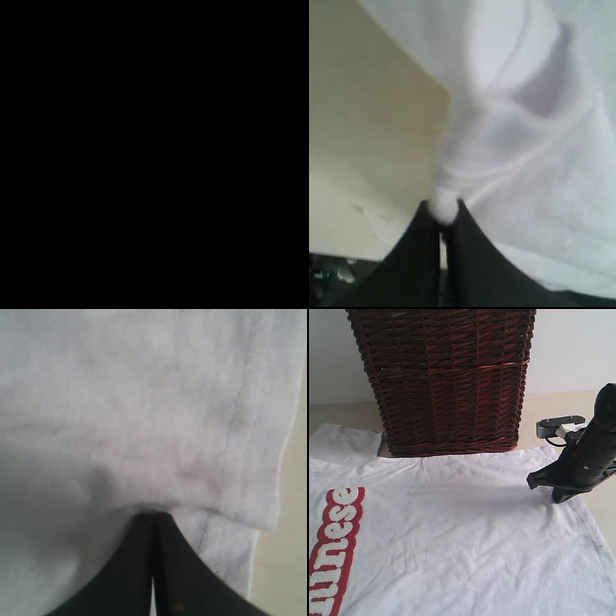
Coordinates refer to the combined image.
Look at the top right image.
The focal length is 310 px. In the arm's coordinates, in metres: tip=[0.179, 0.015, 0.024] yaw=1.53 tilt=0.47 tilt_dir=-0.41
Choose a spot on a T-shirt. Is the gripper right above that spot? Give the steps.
T-shirt: at (541, 127)
Spot straight below the gripper: (457, 142)
Offset right in the image ≈ 0.036 m
Offset up in the image ≈ 0.011 m
Image right, in the arm's axes = (cos(yaw), sin(yaw)) = (cos(1.53), sin(1.53)) = (0.041, 0.999)
Image up, in the arm's axes = (-sin(yaw), cos(yaw)) = (-0.999, 0.041)
Move = offset right × image right + offset up × image up = 0.036 × (0.041, 0.999) + 0.011 × (-0.999, 0.041) = (-0.010, 0.036) m
Goal = tip + move = (0.179, 0.015) + (-0.010, 0.036) = (0.169, 0.051) m
Length of the move = √((-0.010)² + 0.036²) = 0.037 m
Lined up (within 0.02 m)? 0.037 ≥ 0.02, so no
